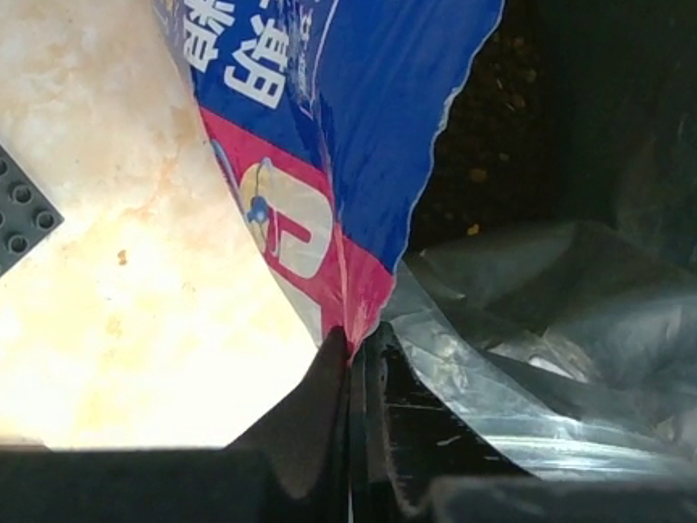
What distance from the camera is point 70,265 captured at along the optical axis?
34.9 cm

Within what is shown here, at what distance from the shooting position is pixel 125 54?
34.6 cm

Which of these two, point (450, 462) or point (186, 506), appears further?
point (450, 462)

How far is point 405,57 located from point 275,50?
0.113ft

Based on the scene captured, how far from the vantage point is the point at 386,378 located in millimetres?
115

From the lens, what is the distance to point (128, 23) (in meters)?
0.343

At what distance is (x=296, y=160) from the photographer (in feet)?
0.452

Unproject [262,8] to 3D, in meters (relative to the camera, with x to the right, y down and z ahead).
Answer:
(-0.017, -0.050, 0.138)

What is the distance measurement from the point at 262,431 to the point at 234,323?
1.134ft

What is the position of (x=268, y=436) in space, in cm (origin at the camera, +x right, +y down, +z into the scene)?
(-1.0, 2.2, 9.0)

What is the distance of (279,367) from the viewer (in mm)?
468

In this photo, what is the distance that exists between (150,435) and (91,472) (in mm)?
397

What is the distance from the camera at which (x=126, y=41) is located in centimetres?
34.5

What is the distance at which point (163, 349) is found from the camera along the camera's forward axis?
400 millimetres

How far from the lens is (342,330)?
0.133 m

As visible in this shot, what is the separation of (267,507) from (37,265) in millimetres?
337

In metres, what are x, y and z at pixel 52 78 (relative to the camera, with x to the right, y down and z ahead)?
(-0.137, -0.085, 0.323)

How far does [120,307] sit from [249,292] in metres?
0.087

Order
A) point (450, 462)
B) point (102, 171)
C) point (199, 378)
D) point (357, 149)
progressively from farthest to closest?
point (199, 378), point (102, 171), point (357, 149), point (450, 462)

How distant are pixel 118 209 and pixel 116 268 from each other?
0.104 feet

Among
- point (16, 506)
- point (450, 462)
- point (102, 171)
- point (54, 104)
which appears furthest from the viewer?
point (102, 171)

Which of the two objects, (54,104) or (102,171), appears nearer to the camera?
(54,104)
